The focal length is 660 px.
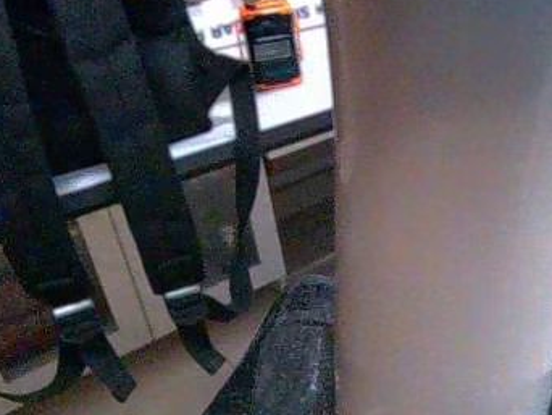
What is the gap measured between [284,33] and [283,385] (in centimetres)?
64.7

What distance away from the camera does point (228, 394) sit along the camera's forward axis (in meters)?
0.07

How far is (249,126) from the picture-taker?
1.876 ft

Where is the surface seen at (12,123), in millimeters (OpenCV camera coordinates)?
(-151, -47, 403)

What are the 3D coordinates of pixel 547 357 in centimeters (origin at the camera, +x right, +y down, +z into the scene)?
(2.4, 1.3, 5.6)

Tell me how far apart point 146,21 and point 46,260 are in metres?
0.21

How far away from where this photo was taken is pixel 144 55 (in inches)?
21.40

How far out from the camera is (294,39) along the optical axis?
0.69 meters

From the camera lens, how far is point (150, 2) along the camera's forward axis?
0.53 meters

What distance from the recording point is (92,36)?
415mm

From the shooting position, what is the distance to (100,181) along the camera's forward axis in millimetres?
513

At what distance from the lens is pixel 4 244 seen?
1.403 feet

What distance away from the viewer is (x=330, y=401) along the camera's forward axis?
0.206 feet

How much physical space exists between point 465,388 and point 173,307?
45.8 centimetres

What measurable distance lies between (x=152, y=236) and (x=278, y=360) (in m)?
0.41

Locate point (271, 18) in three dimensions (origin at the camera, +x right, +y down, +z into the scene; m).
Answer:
(-0.003, -0.187, 0.675)
